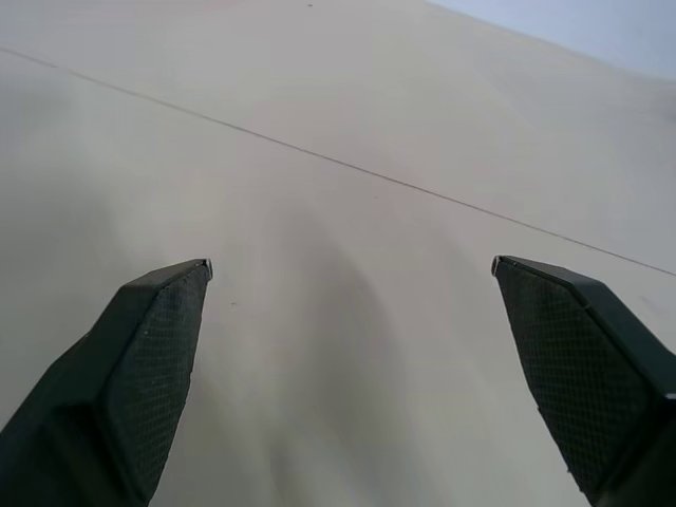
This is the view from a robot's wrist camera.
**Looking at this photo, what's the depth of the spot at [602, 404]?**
2.5 inches

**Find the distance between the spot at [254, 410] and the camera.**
4.4 inches

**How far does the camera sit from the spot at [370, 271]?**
6.0 inches

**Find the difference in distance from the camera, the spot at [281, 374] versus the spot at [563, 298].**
1.8 inches

